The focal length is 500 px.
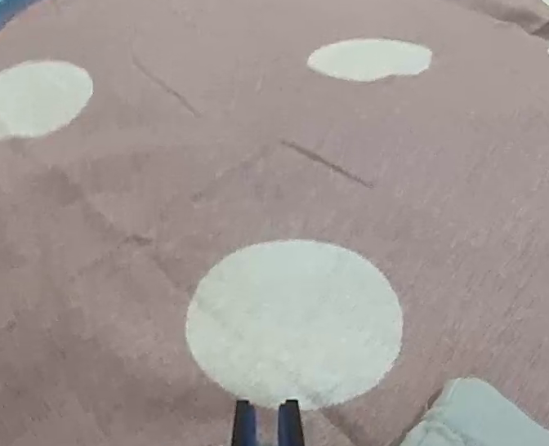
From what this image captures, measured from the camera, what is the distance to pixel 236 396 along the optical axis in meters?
0.142

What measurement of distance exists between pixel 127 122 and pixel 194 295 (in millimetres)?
113

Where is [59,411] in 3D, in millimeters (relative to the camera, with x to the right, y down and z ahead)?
(-67, 57, 137)

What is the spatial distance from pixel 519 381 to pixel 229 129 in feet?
0.531

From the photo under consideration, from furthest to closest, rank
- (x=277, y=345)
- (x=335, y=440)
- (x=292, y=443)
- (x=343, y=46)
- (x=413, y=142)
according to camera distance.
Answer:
1. (x=343, y=46)
2. (x=413, y=142)
3. (x=277, y=345)
4. (x=335, y=440)
5. (x=292, y=443)

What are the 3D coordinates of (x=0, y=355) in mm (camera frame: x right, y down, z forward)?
(-94, 43, 149)

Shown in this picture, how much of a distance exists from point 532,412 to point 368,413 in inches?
2.24

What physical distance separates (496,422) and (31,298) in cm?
16.2

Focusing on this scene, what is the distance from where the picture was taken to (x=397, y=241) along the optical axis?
18.5 centimetres

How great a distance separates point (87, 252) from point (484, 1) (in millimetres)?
393

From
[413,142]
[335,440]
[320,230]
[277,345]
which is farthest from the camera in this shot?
[413,142]

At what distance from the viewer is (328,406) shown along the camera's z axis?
0.142 metres

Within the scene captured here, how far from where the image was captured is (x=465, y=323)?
16.3 cm

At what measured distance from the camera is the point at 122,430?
134 mm

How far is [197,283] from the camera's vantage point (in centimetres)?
17.0

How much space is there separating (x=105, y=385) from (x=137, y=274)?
4.3 centimetres

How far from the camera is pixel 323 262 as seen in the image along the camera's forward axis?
0.581 feet

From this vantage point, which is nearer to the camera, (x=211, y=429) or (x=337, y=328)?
(x=211, y=429)

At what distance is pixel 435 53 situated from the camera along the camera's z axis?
281 mm

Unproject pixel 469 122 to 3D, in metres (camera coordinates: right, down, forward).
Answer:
(0.097, -0.053, 0.236)

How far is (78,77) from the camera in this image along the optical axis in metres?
0.264

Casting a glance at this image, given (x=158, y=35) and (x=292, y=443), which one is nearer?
(x=292, y=443)

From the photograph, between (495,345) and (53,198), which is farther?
(53,198)
